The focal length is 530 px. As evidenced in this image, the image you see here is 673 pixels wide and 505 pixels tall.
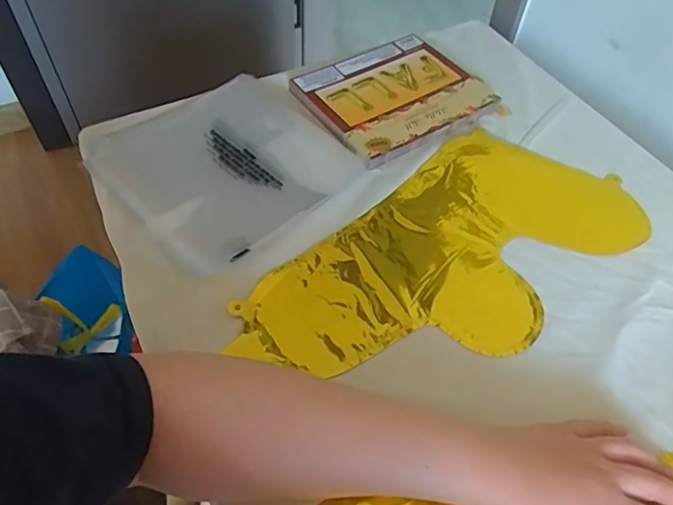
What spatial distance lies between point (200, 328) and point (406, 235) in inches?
8.41

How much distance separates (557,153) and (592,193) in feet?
0.214

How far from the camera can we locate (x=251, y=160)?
0.566 meters

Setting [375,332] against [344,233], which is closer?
[375,332]

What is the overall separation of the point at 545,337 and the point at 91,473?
1.174 feet

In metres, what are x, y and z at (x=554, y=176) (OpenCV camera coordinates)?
(0.241, -0.084, 0.589)

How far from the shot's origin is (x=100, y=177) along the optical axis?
0.529 metres

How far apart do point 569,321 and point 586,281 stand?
2.07 inches

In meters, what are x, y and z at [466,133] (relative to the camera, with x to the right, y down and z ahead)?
(0.151, -0.138, 0.616)

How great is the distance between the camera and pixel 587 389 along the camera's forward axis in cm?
42.9

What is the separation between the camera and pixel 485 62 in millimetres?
743

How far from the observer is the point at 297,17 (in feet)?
6.195

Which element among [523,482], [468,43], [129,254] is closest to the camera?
[523,482]

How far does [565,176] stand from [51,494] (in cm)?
55.1

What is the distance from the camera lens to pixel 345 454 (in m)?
0.330

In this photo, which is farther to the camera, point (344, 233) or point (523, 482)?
point (344, 233)

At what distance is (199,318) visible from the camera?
1.490ft

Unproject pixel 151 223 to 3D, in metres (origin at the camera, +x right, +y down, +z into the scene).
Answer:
(-0.177, -0.027, 0.507)

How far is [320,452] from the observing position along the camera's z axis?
327 mm

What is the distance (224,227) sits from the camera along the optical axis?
0.502 m

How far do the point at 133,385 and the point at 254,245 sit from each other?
0.193m

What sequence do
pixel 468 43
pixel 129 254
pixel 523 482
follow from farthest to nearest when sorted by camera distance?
pixel 468 43, pixel 129 254, pixel 523 482

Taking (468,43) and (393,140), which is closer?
(393,140)
